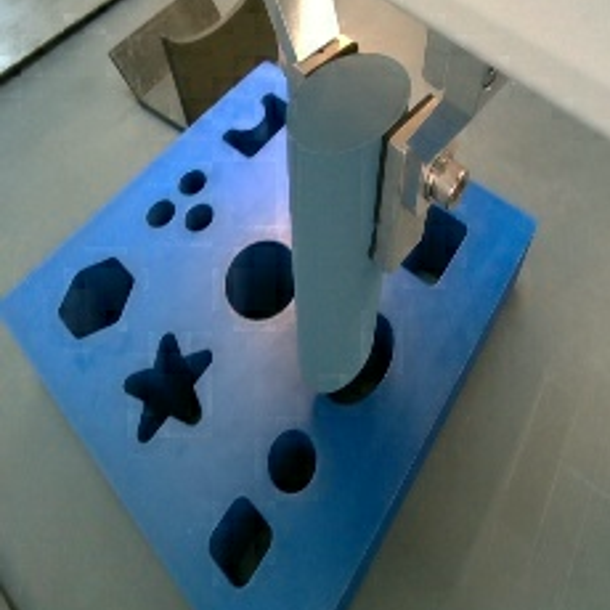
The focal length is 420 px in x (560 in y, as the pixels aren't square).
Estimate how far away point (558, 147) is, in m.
0.343
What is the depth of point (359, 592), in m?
0.208
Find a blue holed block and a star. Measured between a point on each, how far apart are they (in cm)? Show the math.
Blue holed block: pixel (163, 332), depth ≈ 22.5 cm
Star: pixel (165, 388), depth ≈ 22.8 cm
Gap in the image plane ≈ 2.3 cm
Depth gap = 22.8 − 22.5 = 0.3 cm
Straight-line distance = √(gap in the image plane² + depth gap²) = √(2.3² + 0.3²) = 2.3 cm
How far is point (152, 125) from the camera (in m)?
0.388
